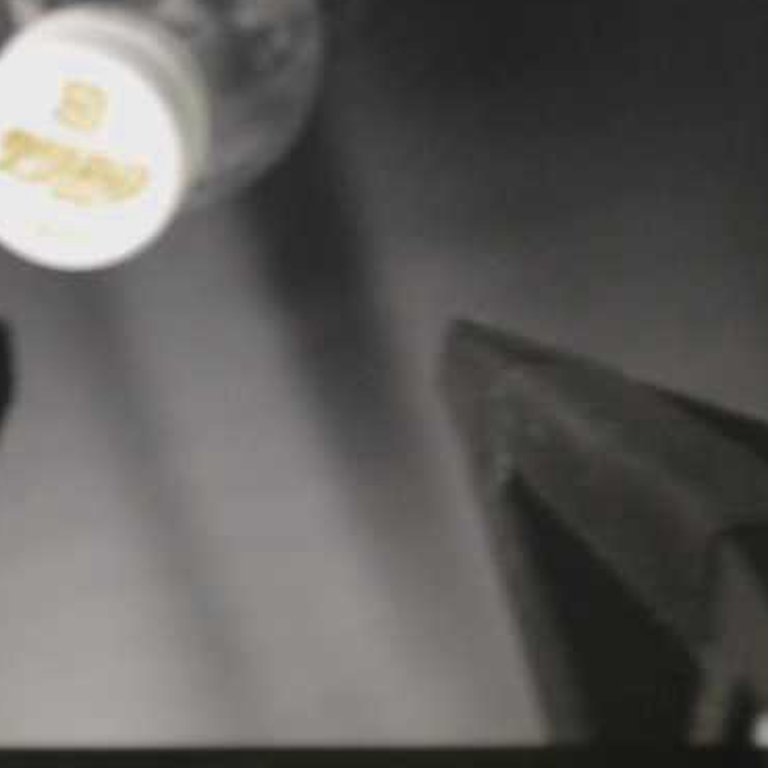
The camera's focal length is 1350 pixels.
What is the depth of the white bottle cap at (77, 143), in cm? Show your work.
Real span ~ 3.8 cm
Edges: (14, 250), (151, 22)
Span in the image = sqrt((151 - 14)**2 + (250 - 22)**2) = 266 px
Distance from the camera = focal length * real span / span in the image = 1350 * 3.8 / 266 = 19.3 cm
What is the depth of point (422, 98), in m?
0.379
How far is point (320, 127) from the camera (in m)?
0.385
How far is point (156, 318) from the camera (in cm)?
41.1
